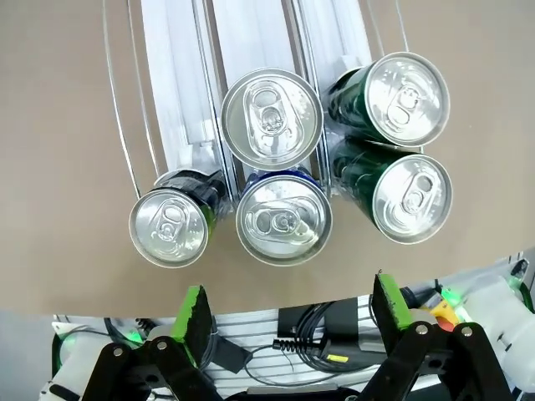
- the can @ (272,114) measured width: 50 millimeters
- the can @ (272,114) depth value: 145 millimeters
